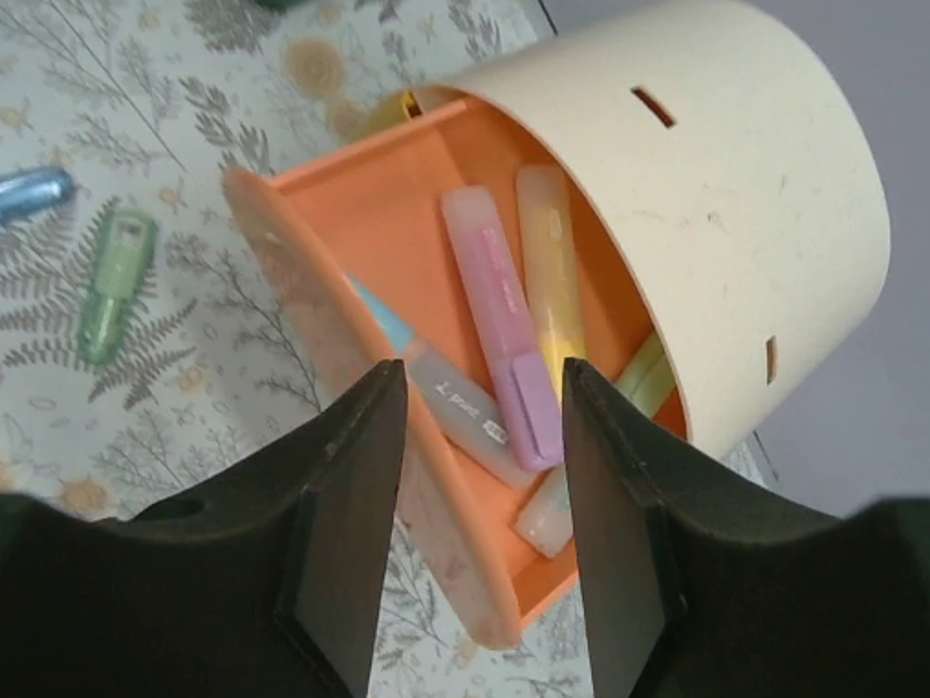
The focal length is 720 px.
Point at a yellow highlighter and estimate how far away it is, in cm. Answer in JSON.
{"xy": [544, 195], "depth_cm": 31.3}
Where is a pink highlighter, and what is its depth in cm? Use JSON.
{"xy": [519, 372], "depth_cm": 28.0}
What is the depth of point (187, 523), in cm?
6.7
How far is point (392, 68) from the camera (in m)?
0.500
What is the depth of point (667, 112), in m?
0.284
